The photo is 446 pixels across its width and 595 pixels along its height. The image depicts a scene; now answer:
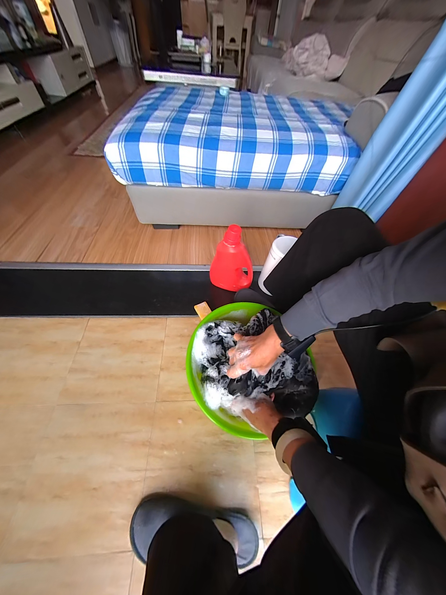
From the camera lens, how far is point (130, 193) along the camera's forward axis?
0.803 m

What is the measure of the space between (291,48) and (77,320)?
186.3 centimetres

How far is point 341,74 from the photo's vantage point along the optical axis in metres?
1.103

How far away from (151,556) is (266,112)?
1.340 m

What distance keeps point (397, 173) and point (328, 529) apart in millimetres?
898

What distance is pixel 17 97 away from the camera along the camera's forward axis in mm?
1201

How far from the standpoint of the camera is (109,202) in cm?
106.9

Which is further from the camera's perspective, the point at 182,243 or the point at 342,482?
the point at 182,243

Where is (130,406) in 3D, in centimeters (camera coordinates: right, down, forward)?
(-28.4, 33.8, 58.3)

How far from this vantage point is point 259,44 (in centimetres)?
120.5

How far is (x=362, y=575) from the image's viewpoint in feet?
0.567

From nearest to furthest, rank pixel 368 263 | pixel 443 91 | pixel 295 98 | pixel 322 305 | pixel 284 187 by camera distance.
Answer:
pixel 368 263, pixel 322 305, pixel 443 91, pixel 284 187, pixel 295 98

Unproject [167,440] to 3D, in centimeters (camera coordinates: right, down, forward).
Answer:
(-16.1, 41.5, 54.9)

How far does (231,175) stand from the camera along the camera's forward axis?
762 millimetres

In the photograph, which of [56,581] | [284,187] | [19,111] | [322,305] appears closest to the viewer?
[322,305]

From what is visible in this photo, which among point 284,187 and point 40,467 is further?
point 284,187

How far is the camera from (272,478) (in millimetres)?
514

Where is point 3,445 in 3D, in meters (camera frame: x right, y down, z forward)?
(-0.584, 0.395, 0.503)

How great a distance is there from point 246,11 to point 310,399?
6.991 ft

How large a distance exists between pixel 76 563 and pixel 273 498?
0.461m

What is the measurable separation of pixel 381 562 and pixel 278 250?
0.644 metres

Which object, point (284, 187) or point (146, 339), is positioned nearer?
point (146, 339)

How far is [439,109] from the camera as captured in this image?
49.1 cm
